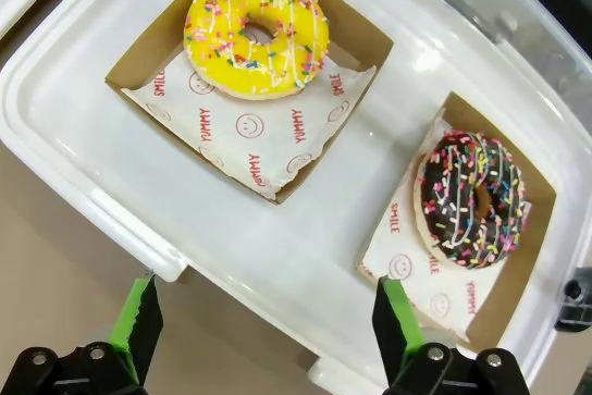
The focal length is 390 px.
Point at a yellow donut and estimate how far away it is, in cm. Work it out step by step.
Pixel: (247, 69)
Opposite edges: (184, 35), (328, 35)
Span in the image = 328 − 184 = 144 px
Actual span ≈ 9.1 cm
Distance = focal length × actual span ÷ span in the image = 390 × 9.1 ÷ 144 = 24.6 cm
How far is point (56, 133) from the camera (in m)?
0.233
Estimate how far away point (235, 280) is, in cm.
23.1
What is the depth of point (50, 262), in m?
0.232
